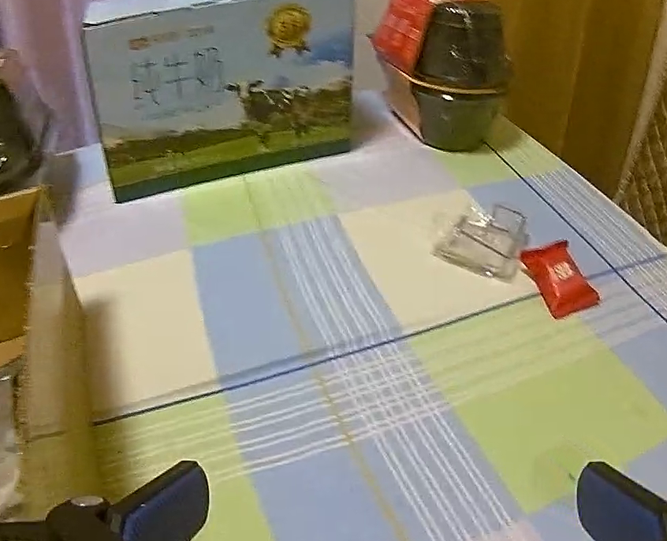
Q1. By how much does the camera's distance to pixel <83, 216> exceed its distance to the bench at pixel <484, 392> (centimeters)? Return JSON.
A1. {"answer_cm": 18.9}

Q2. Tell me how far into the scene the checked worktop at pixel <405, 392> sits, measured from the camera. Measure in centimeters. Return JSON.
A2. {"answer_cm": 40.4}

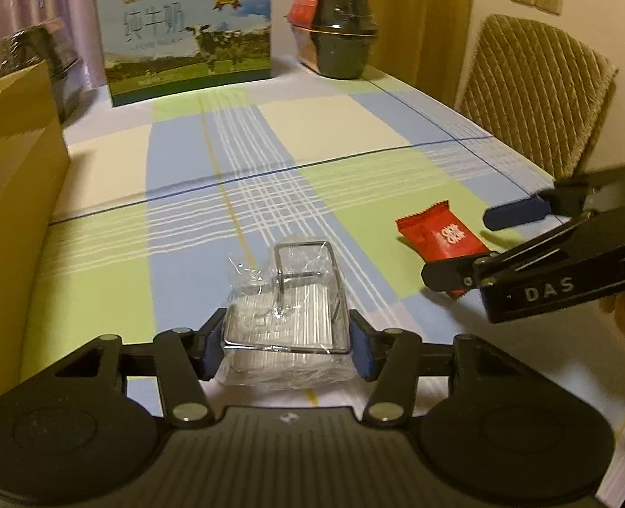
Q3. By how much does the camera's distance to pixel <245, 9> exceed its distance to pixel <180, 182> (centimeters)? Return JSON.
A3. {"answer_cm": 12.3}

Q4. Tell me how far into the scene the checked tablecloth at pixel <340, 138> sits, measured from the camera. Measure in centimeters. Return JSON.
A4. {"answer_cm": 36.0}

